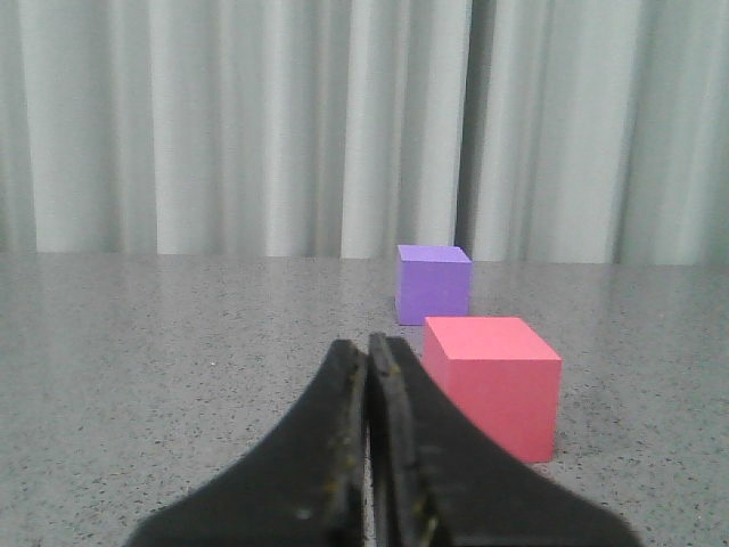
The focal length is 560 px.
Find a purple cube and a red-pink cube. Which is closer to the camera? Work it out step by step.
Purple cube: pixel (433, 284), depth ≈ 48.6 cm
Red-pink cube: pixel (492, 384), depth ≈ 29.1 cm
Depths: 29.1 < 48.6
Closer to the camera: red-pink cube
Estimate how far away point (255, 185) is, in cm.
71.2
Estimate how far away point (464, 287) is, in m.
0.488
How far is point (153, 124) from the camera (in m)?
0.685
